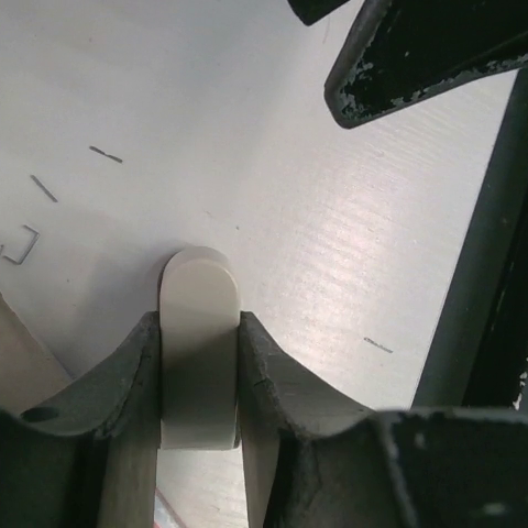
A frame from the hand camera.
Q: How distant is the small cream-topped stapler located at (x=198, y=319) from the gripper fingertips? Tell me briefly.
A: approx 1.6 centimetres
